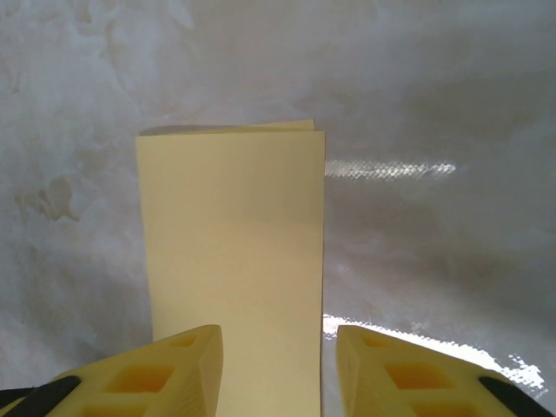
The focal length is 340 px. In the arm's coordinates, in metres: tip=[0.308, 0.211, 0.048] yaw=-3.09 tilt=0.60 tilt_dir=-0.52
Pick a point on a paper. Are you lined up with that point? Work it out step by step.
Paper: at (232, 199)
Spot straight below the gripper: (333, 294)
Error right in the picture: about -0.045 m
Error up in the picture: about 0.033 m
Picture right, in the arm's axes = (cos(yaw), sin(yaw)) = (cos(-3.09), sin(-3.09)) = (-0.999, -0.052)
Picture up, in the arm's axes = (-sin(yaw), cos(yaw)) = (0.052, -0.999)
Move = error right * picture right + error up * picture up = -0.045 * (-0.999, -0.052) + 0.033 * (0.052, -0.999) = (0.047, -0.031) m
New position = tip + move = (0.308, 0.211) + (0.047, -0.031) = (0.355, 0.180) m
Length of the move = sqrt(0.047^2 + (-0.031)^2) = 0.056 m
Lined up (within 0.02 m)? 0.056 >= 0.02, so no
